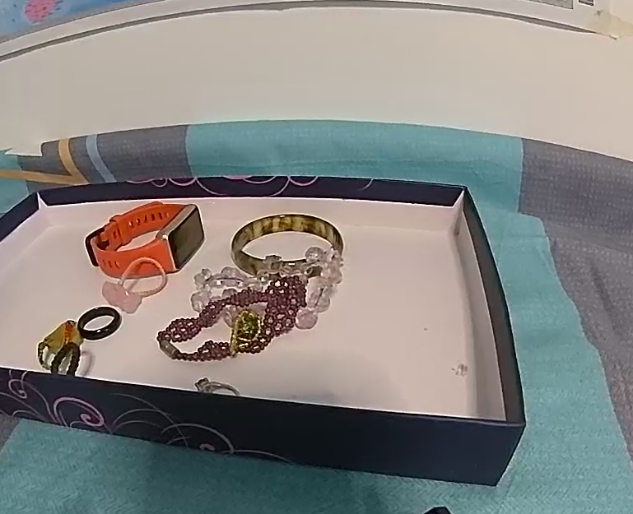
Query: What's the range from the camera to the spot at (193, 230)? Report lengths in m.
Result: 0.284 meters
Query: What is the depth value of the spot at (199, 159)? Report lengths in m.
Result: 0.386 meters
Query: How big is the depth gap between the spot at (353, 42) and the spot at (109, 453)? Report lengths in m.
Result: 0.187 meters
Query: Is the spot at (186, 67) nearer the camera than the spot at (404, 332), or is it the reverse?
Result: the spot at (404, 332)
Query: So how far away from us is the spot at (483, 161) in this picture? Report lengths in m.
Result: 0.357 meters
